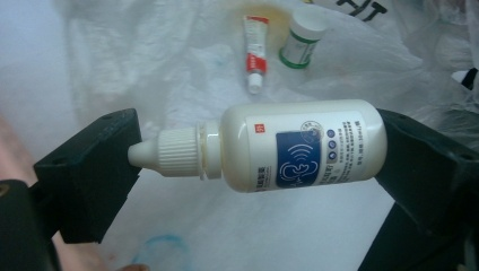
the white bottle @ 280,146 longest dimension ... 8.1cm.
breadth of the white bottle @ 280,146 ... 2.7cm.
estimated depth of the white bottle @ 280,146 ... 7.0cm.
